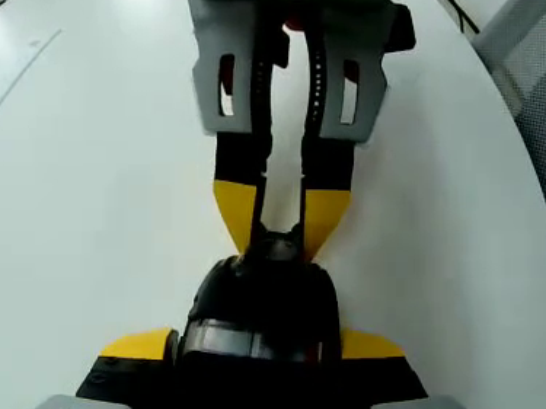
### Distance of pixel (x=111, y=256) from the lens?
It's roughly 0.171 metres from the lens.

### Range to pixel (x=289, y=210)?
The depth is 0.186 metres.

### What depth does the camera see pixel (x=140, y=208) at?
Looks like 0.187 metres.

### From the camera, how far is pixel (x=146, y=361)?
I'd say 0.081 metres.

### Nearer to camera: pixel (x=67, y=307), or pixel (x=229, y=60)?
pixel (x=229, y=60)

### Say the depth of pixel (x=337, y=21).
It's 0.107 metres away.

